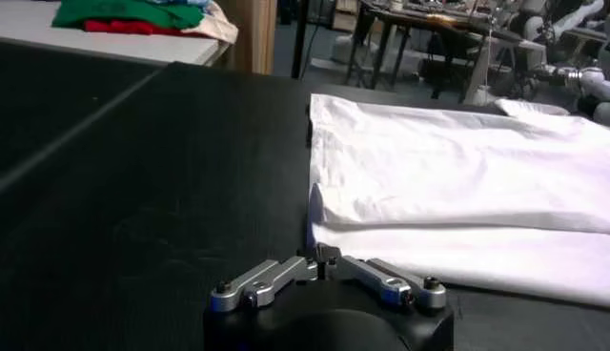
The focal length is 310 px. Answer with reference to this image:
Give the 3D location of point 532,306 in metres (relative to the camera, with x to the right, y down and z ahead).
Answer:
(0.159, 0.091, 0.218)

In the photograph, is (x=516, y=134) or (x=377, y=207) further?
(x=516, y=134)

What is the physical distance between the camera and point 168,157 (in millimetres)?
305

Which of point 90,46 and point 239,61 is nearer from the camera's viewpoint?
point 90,46

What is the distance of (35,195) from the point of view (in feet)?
0.790

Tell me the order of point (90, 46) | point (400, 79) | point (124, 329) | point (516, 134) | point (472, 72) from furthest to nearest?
point (400, 79), point (472, 72), point (90, 46), point (516, 134), point (124, 329)

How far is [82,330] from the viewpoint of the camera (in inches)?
6.56

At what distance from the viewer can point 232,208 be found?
0.260m

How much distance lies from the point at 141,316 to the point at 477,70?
70.22 inches

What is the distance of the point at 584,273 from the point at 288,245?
9.07 inches

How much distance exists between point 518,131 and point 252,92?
0.414m

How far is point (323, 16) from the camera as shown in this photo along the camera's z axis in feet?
18.141

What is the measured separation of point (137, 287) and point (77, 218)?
0.083 metres

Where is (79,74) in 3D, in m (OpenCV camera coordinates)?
(-0.317, -0.142, 0.434)

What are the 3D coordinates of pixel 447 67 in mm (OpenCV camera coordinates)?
(1067, -824, 2346)

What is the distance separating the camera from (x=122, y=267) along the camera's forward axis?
201 millimetres

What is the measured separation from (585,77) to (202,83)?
1670 mm

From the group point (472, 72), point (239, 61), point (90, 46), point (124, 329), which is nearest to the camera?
point (124, 329)

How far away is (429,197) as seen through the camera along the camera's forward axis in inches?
11.79

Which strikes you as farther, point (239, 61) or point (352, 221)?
point (239, 61)

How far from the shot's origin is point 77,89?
39.8 centimetres

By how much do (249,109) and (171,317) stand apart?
11.60 inches

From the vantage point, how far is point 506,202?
0.306m
